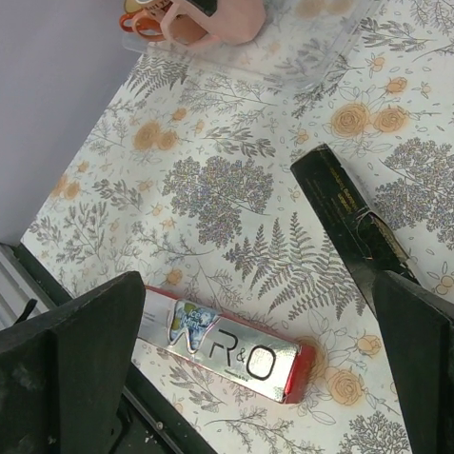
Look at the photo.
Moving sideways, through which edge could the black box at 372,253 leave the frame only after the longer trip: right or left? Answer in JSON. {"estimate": "left"}
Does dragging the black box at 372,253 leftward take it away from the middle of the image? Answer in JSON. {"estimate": "no"}
